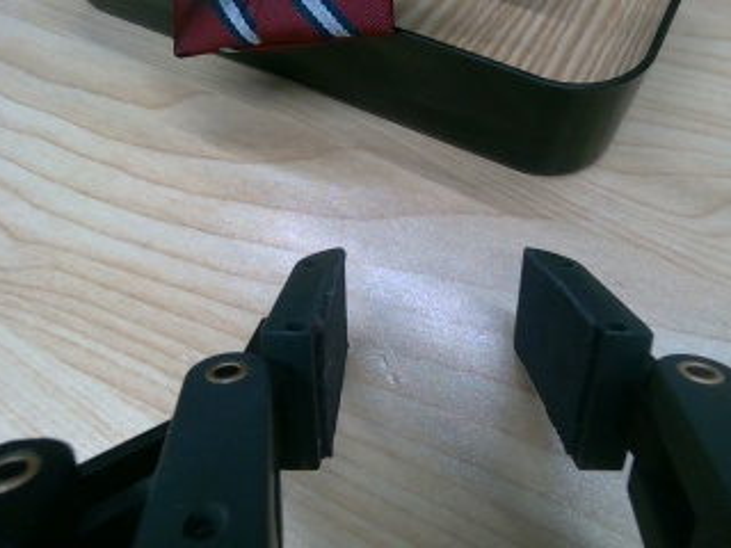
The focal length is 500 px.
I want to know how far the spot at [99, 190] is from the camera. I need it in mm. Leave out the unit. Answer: 142
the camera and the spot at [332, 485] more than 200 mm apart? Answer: No
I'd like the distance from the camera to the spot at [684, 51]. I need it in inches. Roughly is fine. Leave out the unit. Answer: 6
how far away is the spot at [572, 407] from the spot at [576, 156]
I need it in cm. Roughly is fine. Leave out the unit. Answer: 7
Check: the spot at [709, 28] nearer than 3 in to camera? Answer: No
